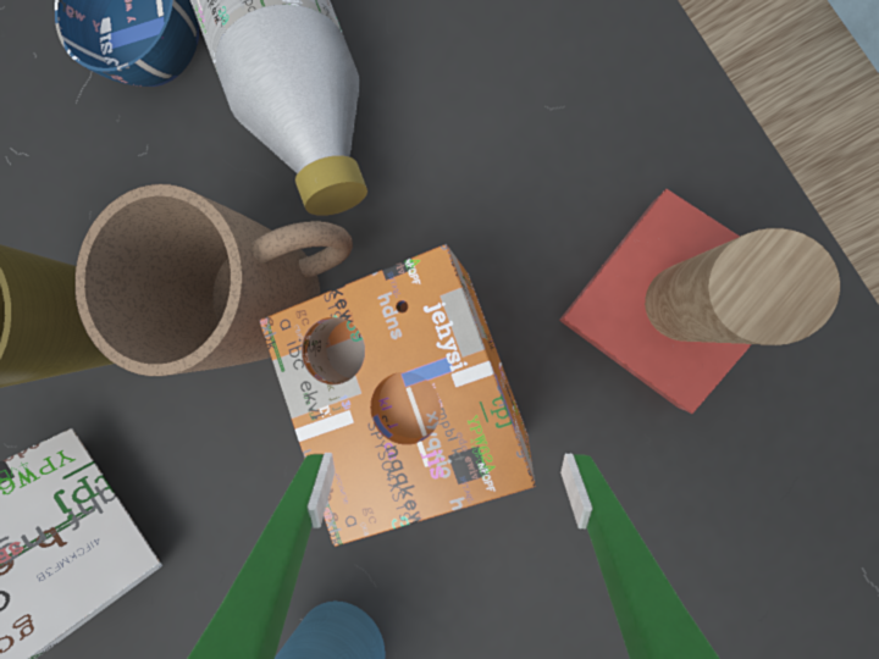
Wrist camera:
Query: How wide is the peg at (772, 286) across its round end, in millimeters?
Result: 34
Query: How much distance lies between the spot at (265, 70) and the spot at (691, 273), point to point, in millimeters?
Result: 182
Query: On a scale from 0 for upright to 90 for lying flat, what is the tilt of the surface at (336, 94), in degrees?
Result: 25
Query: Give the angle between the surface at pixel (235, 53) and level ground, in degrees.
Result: 20
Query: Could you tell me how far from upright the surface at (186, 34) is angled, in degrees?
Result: 16
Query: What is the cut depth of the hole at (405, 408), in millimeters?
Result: 10
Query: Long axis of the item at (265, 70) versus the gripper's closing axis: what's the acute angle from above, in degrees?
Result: 68
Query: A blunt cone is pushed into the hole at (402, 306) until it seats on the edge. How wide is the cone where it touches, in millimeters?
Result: 5
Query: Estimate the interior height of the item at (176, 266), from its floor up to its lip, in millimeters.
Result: 70
